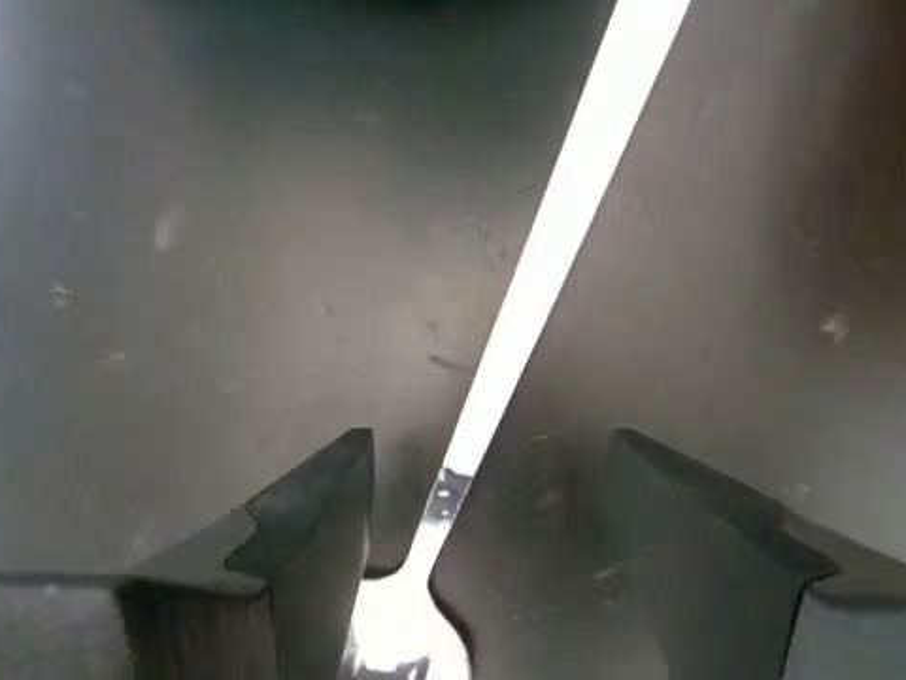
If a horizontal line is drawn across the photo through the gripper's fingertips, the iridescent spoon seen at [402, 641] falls below it.
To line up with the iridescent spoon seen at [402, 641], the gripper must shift left.
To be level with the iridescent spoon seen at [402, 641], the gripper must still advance 0.006 m.
